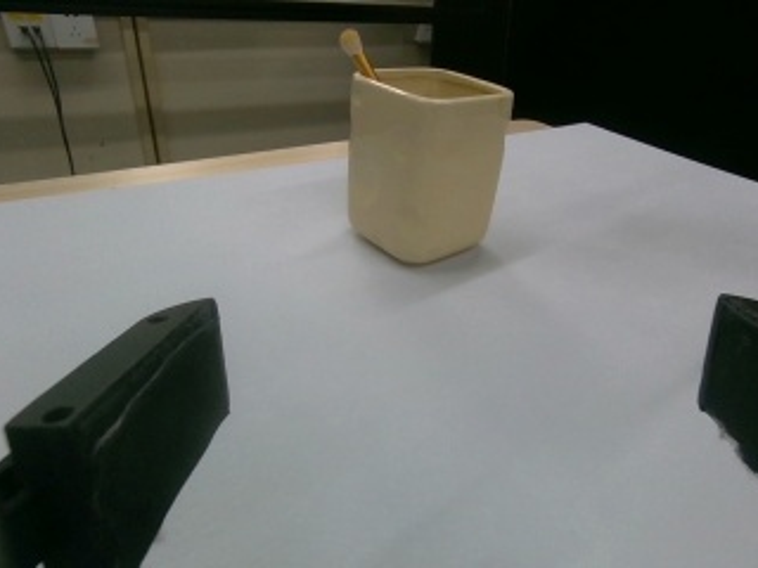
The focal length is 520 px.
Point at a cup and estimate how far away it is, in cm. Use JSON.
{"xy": [427, 112], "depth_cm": 28.3}
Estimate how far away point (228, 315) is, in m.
0.284
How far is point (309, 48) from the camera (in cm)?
156.7
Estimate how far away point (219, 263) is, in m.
0.327
